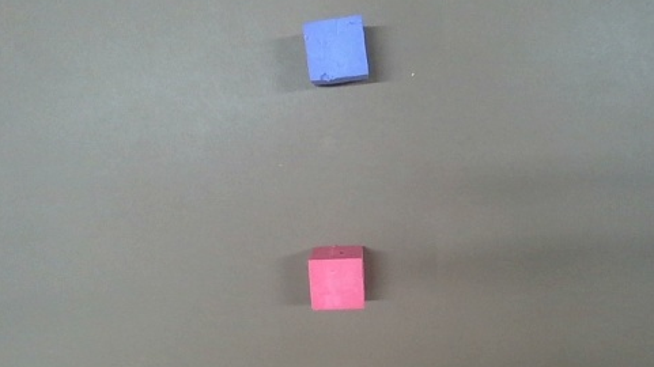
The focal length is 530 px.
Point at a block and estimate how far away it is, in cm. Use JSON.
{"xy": [332, 40], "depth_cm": 53.7}
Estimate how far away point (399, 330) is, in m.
0.66
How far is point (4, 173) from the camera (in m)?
0.64
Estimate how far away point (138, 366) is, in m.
0.68
